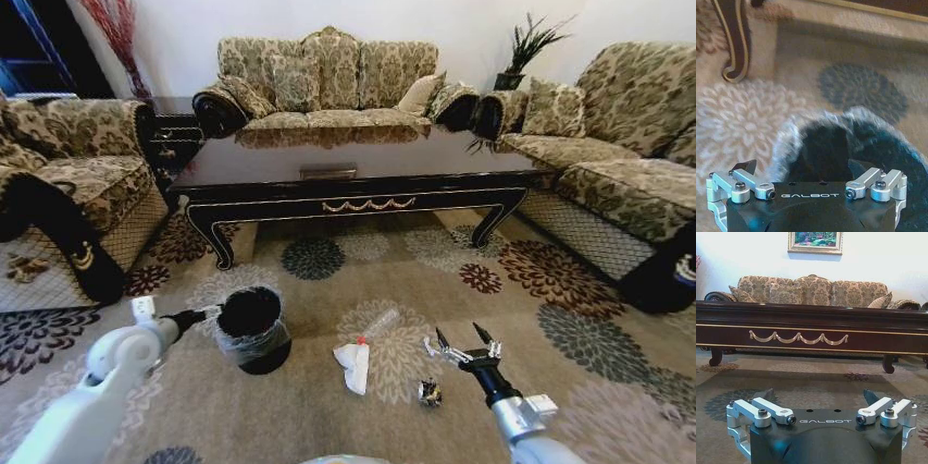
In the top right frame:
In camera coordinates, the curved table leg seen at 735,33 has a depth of 59 centimeters.
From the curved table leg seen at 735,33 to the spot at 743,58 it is 8 centimeters.
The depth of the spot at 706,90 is 66 centimeters.
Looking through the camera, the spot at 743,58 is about 65 centimeters away.
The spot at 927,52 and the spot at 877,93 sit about 64 centimeters from each other.
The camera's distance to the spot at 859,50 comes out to 110 centimeters.
